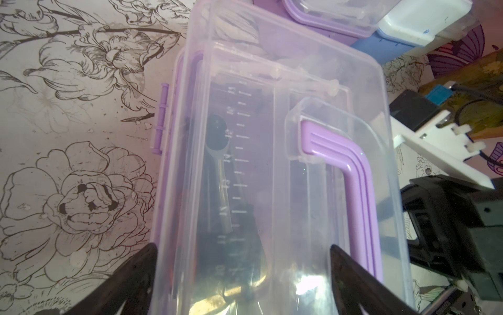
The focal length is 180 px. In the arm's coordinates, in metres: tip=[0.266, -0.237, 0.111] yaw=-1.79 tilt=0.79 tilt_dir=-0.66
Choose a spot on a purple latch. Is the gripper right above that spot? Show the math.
Purple latch: pixel (323, 143)
Spot straight below the gripper: (204, 227)
Gap right in the image: about 0.047 m
Gap up in the image: about 0.059 m
Image right, in the arm's axes = (cos(yaw), sin(yaw)) = (cos(-1.79), sin(-1.79)) = (-0.217, -0.976)
Image up, in the arm's axes = (-sin(yaw), cos(yaw)) = (0.976, -0.217)
Move = gap right * image right + gap up * image up = 0.047 * (-0.217, -0.976) + 0.059 * (0.976, -0.217) = (0.047, -0.059) m
Goal = tip + move = (0.266, -0.237) + (0.047, -0.059) = (0.313, -0.296) m
Distance to move = sqrt(0.047^2 + (-0.059)^2) = 0.075 m
Lined up (within 0.02 m)? 0.075 >= 0.02, so no
